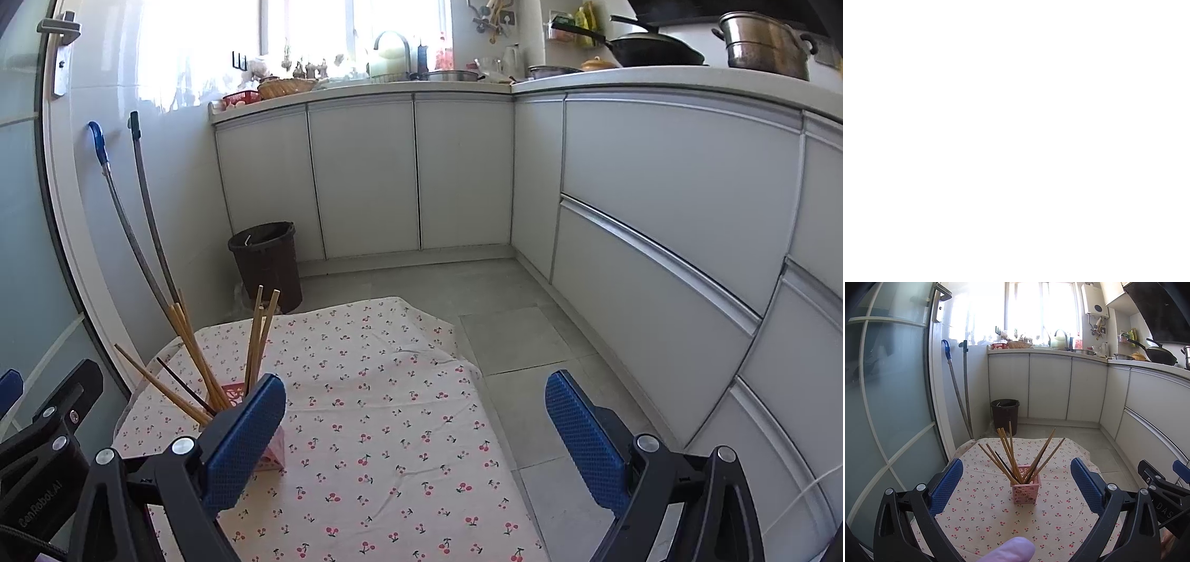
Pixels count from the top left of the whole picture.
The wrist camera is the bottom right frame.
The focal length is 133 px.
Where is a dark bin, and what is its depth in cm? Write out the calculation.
Location: (1005, 415)
Opposite edges: (992, 415), (1017, 418)
Span in the image = sqrt((1017 - 992)^2 + (418 - 415)^2) = 25 px
True span: about 21.9 cm
Distance from the camera = focal length * true span / span in the image = 133 * 21.9 / 25 = 116.5 cm
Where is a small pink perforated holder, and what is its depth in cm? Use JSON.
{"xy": [1026, 487], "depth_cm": 30.9}
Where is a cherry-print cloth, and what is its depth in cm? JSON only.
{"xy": [996, 519], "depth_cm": 29.3}
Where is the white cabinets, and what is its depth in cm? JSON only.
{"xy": [1050, 385], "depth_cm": 120.7}
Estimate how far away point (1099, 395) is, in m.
1.16
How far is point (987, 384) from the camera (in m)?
1.24
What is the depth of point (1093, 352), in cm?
116.2
